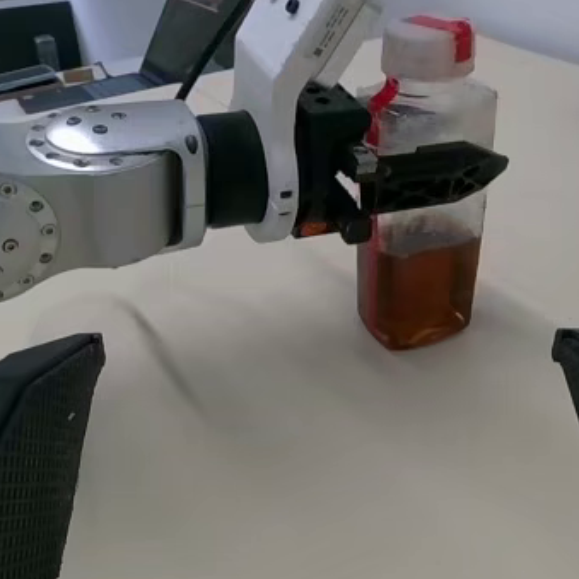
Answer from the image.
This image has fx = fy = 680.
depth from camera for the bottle 31.8 cm
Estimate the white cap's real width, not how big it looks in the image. 3.8 cm
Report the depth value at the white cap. 27.8 cm
